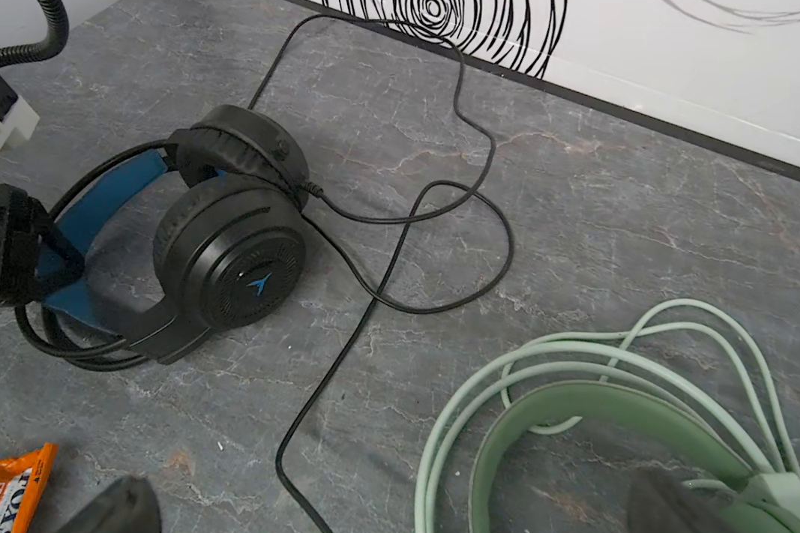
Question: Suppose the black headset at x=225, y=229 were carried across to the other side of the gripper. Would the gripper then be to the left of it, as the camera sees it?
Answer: Yes

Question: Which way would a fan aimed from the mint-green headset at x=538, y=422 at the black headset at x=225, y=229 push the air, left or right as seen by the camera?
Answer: Left

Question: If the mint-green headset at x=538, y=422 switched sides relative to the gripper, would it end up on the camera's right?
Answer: No

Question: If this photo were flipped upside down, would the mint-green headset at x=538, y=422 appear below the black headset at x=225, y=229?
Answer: No

